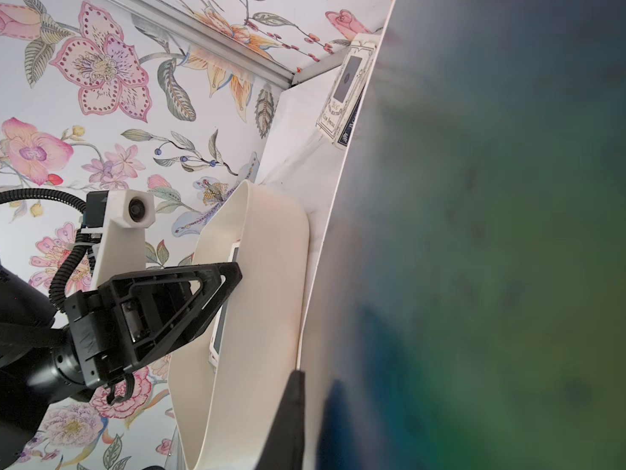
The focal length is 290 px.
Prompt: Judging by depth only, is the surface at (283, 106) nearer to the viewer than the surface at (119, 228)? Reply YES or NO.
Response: NO.

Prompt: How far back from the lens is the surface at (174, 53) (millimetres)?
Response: 527

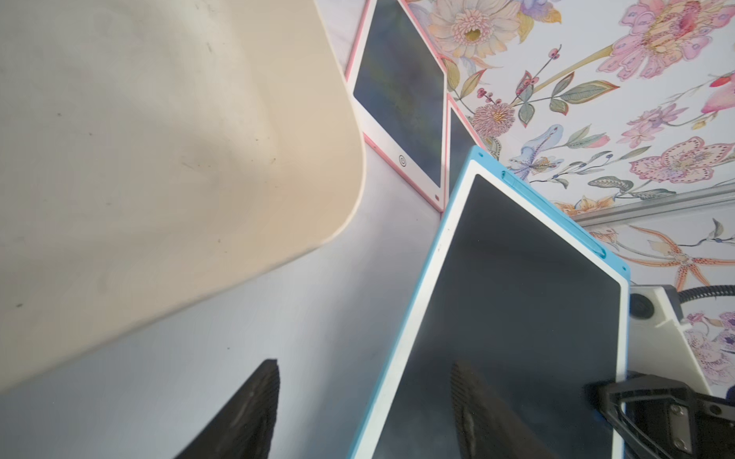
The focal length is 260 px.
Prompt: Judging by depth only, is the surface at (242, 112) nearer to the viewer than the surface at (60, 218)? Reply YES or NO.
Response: NO.

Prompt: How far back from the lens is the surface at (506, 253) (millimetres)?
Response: 197

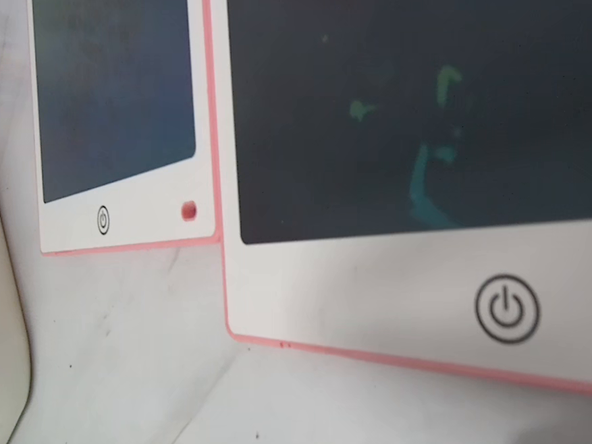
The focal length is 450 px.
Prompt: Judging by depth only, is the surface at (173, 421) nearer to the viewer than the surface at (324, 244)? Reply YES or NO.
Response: NO.

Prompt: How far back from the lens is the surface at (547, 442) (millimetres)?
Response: 83

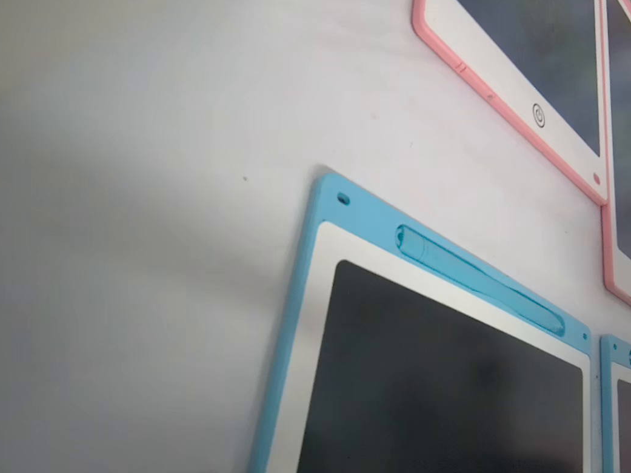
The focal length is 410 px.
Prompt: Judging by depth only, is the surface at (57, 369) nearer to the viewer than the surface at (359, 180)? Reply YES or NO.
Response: YES.

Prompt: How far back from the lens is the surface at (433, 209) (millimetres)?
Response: 157

